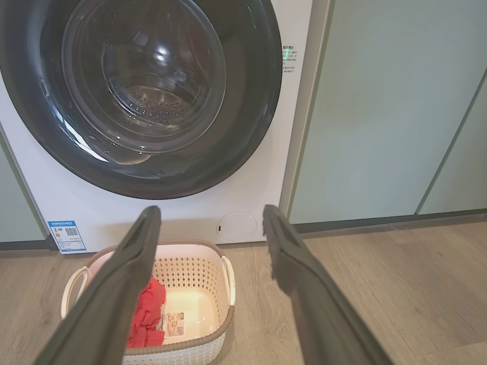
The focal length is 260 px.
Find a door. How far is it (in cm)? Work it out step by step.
Position in the image: (252, 132)
Endpoints: (11, 99), (278, 99)
Size in the image = 278 - 11 = 267 px
Actual size ≈ 47.9 cm
Depth = focal length * actual size / size in the image = 260 * 47.9 / 267 = 46.6 cm
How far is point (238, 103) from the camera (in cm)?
49.4
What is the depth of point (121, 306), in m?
0.072
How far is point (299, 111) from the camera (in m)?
0.560
